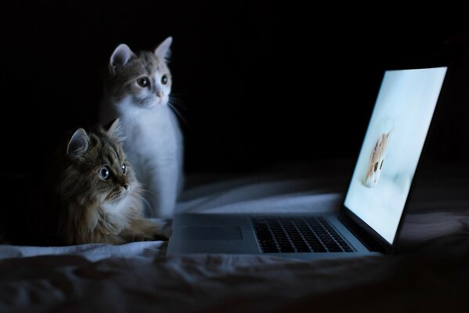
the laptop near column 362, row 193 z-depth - 868 mm.
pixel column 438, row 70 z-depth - 744 mm.
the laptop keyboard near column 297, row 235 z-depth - 810 mm.
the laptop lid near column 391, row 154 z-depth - 800 mm.
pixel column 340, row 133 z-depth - 1191 mm.
